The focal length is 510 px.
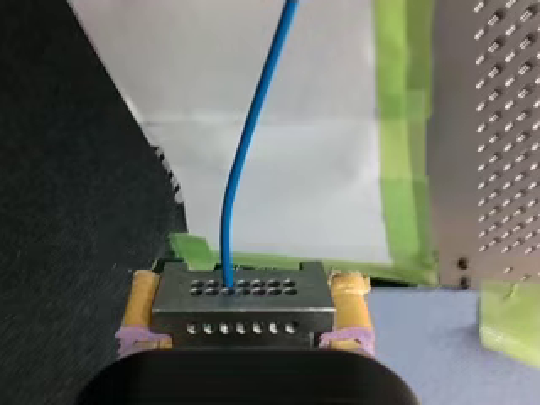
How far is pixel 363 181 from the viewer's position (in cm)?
50.5

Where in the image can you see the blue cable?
[252, 127]

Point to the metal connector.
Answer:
(240, 316)

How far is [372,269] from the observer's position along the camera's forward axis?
0.59 meters

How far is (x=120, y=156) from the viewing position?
56.7 centimetres

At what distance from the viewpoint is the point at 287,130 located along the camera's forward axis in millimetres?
499

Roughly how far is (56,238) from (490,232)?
0.41 metres

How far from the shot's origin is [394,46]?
0.40 meters

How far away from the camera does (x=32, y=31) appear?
46.4cm

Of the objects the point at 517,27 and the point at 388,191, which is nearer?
the point at 517,27

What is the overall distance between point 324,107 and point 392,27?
3.71 inches

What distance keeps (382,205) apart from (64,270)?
1.036 feet

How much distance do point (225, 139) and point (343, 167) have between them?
13.0cm

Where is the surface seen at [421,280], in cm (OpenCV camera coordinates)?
(16.7, 8.7, 57.4)

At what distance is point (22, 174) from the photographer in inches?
17.57

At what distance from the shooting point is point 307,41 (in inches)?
16.87

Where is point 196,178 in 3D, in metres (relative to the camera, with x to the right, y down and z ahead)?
(-0.088, -0.029, 0.605)

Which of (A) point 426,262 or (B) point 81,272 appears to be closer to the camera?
(B) point 81,272

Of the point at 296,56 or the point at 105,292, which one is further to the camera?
the point at 105,292
